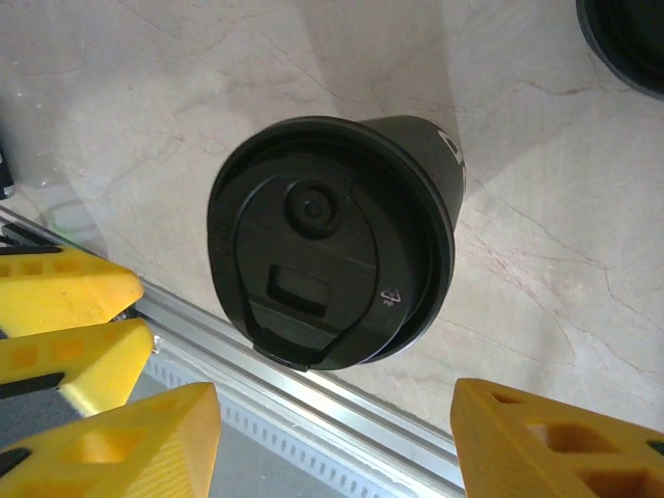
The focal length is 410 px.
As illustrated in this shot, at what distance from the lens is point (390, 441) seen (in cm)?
32.7

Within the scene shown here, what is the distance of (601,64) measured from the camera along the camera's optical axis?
0.17 metres

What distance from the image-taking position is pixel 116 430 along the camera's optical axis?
0.07 m

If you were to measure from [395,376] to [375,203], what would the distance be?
8.50 inches

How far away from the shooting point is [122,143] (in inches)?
12.92

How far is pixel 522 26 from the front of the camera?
0.589 feet

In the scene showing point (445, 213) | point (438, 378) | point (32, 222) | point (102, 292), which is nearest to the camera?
point (445, 213)

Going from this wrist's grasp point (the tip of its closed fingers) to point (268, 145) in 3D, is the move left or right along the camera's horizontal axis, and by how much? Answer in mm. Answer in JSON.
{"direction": "left", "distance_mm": 20}

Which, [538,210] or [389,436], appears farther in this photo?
[389,436]

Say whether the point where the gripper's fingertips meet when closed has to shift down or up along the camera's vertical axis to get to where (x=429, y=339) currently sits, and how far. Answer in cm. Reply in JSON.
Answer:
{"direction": "down", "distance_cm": 2.4}

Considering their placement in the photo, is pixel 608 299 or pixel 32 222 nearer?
pixel 608 299

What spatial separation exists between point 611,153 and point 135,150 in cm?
31.8

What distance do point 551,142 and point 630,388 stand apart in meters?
0.14

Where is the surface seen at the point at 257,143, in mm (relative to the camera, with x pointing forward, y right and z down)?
(131, -22, -34)

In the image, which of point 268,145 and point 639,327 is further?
point 639,327

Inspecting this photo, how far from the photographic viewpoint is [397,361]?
0.29 m

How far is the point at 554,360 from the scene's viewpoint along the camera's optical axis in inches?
9.31

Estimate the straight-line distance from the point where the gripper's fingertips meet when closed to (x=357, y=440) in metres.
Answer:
0.28

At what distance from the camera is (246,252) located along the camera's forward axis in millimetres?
135

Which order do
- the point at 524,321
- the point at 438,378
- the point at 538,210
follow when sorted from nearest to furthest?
the point at 538,210 → the point at 524,321 → the point at 438,378

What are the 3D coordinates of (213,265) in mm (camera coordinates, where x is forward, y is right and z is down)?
(141, -40, 5)

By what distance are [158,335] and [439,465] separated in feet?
0.96

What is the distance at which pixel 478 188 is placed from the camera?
8.52 inches

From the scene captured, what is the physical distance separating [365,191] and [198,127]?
0.21 metres

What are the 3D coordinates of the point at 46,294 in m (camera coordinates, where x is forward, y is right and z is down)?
(0.168, -0.117, 0.018)

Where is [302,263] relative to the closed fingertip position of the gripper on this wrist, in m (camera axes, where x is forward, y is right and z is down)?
(0.036, -0.009, -0.031)

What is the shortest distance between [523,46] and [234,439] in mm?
433
